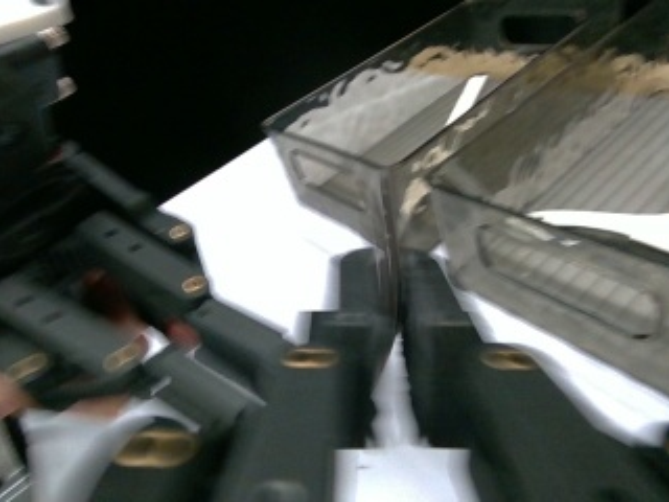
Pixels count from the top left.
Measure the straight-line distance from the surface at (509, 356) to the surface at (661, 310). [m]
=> 0.134 m
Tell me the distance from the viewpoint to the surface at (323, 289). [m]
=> 0.314 m
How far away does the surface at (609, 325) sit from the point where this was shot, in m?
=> 0.190 m
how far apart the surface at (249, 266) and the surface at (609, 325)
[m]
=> 0.252 m
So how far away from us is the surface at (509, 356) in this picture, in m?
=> 0.067 m
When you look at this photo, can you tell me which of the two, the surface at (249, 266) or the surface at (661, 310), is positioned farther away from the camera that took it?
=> the surface at (249, 266)
